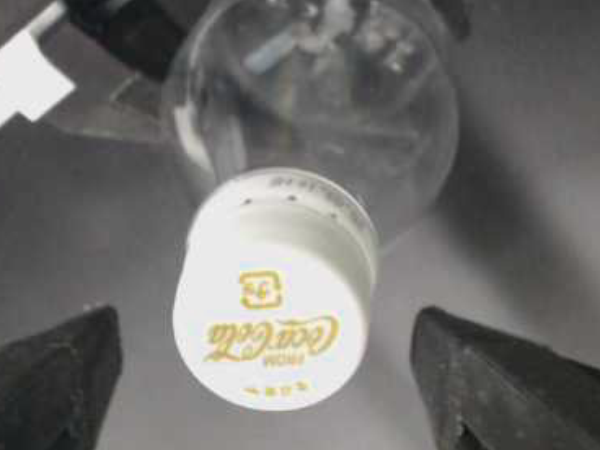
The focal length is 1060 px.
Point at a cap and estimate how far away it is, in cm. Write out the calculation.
Position in the image: (276, 312)
Opposite edges: (259, 410), (291, 168)
Apparent size = √((291 − 259)² + (410 − 168)²) = 244 px
Physical size ≈ 4.1 cm
Depth = focal length × physical size ÷ apparent size = 1060 × 4.1 ÷ 244 = 17.8 cm
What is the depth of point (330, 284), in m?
0.161
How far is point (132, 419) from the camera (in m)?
0.433
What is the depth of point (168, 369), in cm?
41.7
